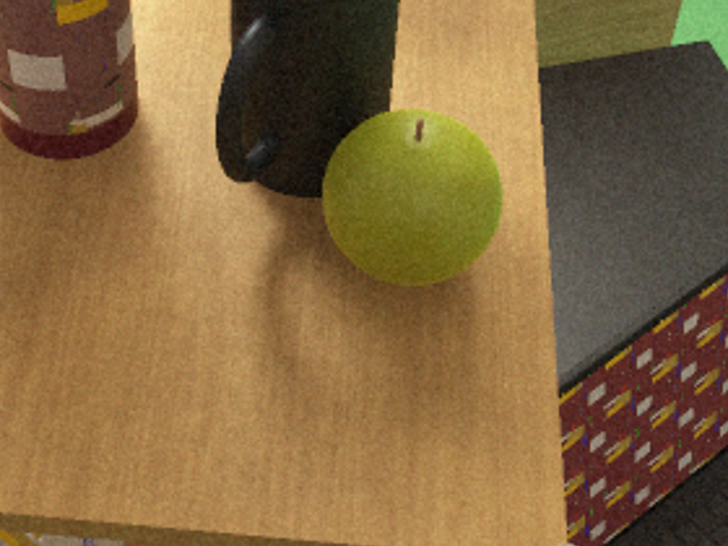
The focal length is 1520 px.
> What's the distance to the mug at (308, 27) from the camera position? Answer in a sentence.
I'd estimate 21.7 in.
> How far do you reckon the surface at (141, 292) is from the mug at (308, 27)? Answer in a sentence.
The distance is about 4.9 in.
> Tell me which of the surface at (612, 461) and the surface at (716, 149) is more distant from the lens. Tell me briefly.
the surface at (716, 149)
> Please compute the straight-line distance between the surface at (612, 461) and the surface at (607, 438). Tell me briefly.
Straight line: 1.2 in.
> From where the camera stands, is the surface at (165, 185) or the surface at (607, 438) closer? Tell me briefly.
The surface at (165, 185), by the look of it.
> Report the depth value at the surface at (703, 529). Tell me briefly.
50.2 in, roughly.
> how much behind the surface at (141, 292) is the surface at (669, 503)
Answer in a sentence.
The surface at (669, 503) is 27.6 in farther back.
